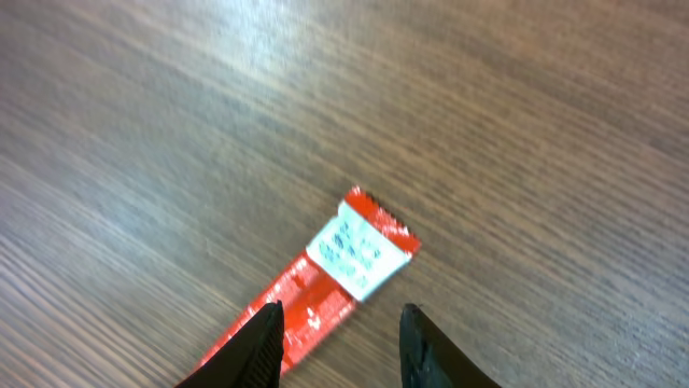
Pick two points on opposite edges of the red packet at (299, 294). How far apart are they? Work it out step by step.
True size ≈ 3.0 cm
Edge pixels: (279, 276), (335, 326)
Apparent size = √((335 - 279)² + (326 - 276)²) = 75 px
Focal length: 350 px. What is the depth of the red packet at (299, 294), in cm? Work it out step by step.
Depth = focal length × true size / apparent size = 350 × 3.0 / 75 = 14.0 cm
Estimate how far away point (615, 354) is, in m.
0.122
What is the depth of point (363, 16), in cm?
12.7
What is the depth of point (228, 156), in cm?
14.6
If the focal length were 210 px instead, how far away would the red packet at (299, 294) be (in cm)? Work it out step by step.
Depth = focal length × true size / apparent size = 210 × 3.0 / 75 = 8.4 cm
